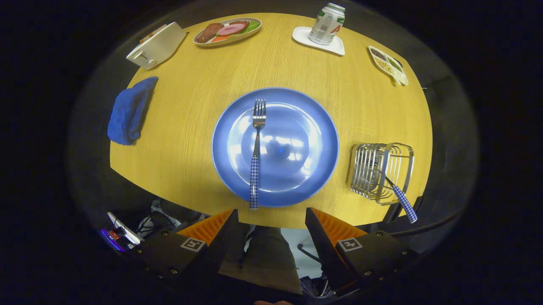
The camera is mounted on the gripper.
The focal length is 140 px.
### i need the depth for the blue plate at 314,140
23.7 centimeters.

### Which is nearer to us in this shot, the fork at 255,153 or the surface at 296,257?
The fork at 255,153.

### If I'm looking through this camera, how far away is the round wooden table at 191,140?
24.1 centimeters.

